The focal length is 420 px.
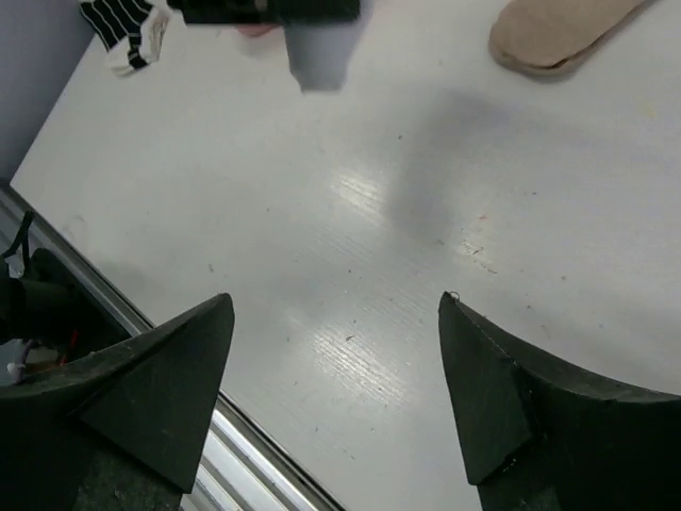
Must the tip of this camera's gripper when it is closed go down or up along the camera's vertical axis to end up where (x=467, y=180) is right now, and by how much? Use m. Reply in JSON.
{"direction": "up", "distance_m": 0.077}

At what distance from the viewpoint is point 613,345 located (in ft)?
0.909

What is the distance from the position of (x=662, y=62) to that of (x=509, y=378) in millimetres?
334

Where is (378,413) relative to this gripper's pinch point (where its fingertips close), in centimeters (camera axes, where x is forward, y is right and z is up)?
(17.8, 2.8, -10.7)

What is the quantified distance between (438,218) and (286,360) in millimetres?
178

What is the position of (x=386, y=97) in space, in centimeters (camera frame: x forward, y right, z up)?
(38.2, 3.4, 14.2)

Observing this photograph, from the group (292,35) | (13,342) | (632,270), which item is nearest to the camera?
(292,35)

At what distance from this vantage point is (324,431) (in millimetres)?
341

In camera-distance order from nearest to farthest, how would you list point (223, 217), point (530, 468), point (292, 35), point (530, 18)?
point (530, 468), point (292, 35), point (530, 18), point (223, 217)

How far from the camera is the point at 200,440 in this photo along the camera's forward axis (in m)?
0.119

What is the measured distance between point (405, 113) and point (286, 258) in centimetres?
16.9

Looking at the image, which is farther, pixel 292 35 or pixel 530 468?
pixel 292 35

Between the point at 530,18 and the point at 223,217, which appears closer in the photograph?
the point at 530,18

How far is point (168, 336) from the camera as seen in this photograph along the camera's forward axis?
10.2 centimetres

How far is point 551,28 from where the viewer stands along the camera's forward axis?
0.326 meters

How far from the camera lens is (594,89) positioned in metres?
0.314

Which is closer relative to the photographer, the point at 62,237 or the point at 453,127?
the point at 453,127

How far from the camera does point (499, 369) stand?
8.8cm

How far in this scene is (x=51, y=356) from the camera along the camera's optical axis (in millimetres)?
470

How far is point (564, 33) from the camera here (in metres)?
0.321

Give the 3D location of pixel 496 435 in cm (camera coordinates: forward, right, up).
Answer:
(9.1, 3.2, -4.0)

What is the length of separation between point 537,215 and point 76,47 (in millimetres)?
679

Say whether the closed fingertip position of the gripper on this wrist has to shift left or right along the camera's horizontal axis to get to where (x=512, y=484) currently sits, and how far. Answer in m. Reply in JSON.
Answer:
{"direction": "right", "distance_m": 0.038}

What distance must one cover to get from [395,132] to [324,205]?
0.299 ft

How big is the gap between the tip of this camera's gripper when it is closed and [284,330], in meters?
0.236

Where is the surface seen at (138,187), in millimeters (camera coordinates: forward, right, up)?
(484, -245, 76)

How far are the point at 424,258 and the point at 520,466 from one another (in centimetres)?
26.5
